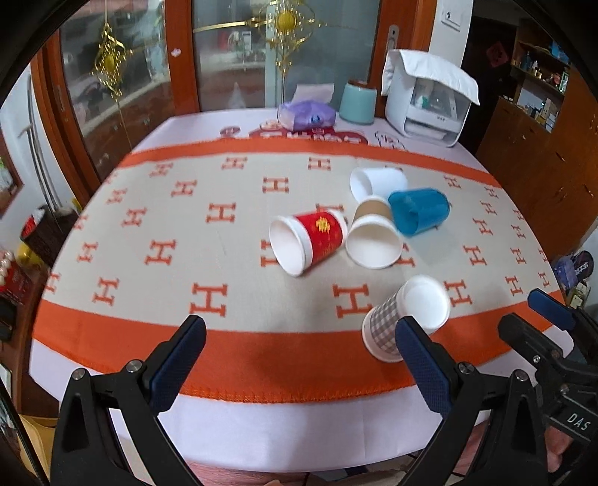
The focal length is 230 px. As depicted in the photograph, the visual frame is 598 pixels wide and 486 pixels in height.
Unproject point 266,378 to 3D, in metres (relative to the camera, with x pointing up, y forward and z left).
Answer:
(-0.127, 0.209, 0.032)

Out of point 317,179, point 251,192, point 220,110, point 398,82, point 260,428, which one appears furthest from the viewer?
point 220,110

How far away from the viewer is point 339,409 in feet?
0.632

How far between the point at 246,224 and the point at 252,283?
0.100 metres

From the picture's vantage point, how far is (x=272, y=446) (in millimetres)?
165

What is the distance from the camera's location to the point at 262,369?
0.215 m

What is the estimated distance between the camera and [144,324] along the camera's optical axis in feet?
0.746

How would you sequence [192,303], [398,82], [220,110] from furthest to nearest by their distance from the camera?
[220,110], [398,82], [192,303]

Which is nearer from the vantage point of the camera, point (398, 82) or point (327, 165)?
point (327, 165)

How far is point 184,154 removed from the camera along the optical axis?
1.501ft

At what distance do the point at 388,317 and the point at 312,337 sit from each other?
8.6 cm

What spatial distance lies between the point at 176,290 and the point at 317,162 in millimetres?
356

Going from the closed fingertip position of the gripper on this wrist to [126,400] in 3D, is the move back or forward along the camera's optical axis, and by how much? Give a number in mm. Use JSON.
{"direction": "back", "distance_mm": 85}

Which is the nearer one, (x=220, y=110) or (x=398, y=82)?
(x=398, y=82)

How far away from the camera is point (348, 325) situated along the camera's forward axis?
249 millimetres

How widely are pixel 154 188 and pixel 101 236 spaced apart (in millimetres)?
142

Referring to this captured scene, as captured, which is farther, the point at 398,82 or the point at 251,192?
the point at 398,82

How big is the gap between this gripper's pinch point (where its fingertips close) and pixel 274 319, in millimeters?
128

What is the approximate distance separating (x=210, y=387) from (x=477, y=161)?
97.4 cm

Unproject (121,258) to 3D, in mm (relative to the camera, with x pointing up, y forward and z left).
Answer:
(-8, 279, 271)

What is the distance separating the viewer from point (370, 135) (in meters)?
0.573

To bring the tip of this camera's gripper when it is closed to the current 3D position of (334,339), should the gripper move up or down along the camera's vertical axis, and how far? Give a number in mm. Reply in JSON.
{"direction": "down", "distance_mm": 59}

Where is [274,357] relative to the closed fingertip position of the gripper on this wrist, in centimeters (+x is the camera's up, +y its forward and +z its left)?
(-7.4, 9.3, 2.4)

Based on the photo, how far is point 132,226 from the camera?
319mm

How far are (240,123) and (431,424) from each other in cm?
76.3

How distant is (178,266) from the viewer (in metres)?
0.281

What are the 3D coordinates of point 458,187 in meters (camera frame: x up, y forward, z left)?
(0.166, 0.455, -0.402)
